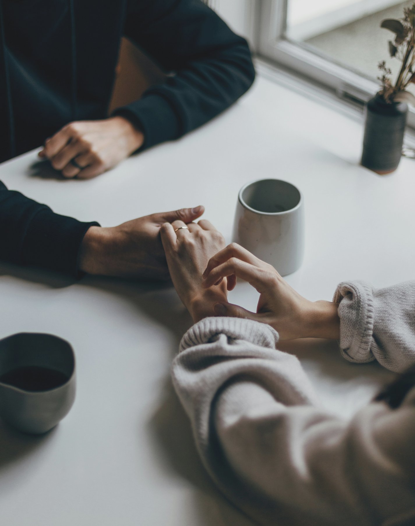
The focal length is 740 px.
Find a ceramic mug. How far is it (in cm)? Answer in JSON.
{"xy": [271, 223], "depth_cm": 78.4}
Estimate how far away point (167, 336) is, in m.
0.769
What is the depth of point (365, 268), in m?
0.834
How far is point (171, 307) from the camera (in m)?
0.804
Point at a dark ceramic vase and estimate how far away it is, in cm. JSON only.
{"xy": [383, 134], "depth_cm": 95.7}
